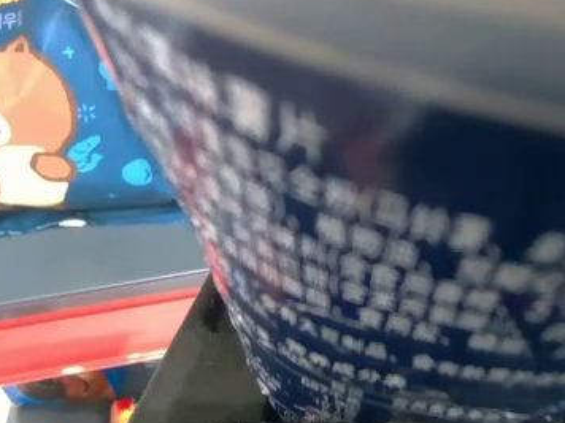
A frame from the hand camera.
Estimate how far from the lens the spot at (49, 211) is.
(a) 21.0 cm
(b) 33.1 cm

(b)

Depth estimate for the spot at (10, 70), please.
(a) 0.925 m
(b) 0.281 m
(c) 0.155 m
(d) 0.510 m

(b)

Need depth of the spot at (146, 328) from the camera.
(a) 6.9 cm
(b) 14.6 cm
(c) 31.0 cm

(c)

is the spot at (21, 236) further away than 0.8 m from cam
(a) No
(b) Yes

(a)

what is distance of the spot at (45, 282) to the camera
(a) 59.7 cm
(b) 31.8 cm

(b)

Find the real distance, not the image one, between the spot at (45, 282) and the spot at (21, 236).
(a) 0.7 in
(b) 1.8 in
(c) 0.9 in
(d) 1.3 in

(b)

